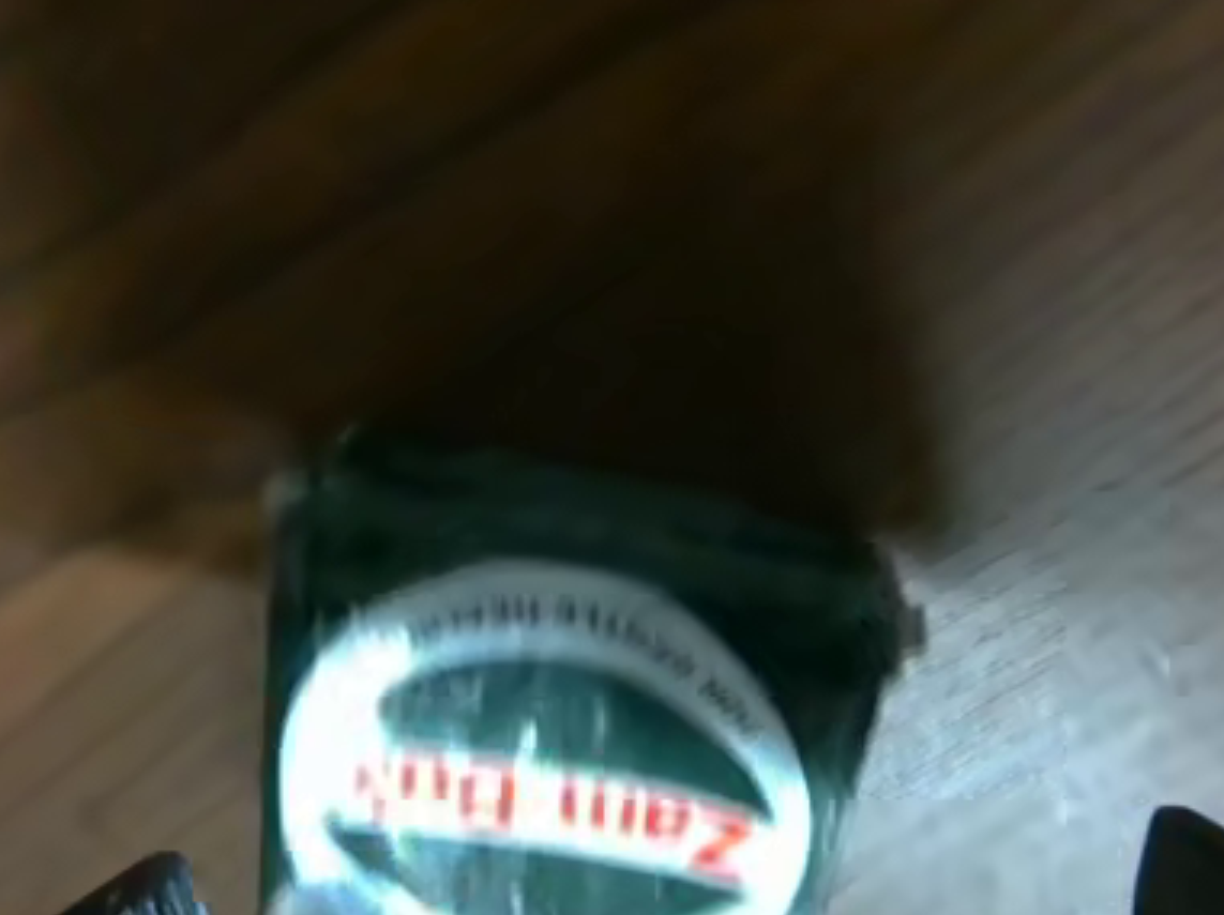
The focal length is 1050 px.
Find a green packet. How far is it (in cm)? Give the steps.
Pixel: (586, 653)
Opposite edges: (269, 694), (846, 805)
Size in pixels = √((846 − 269)² + (805 − 694)²) = 588 px
Real size ≈ 6.0 cm
Distance = focal length × real size / size in pixels = 1050 × 6.0 / 588 = 10.7 cm
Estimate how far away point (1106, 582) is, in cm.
12.3
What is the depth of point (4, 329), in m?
0.122
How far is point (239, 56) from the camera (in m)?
0.111
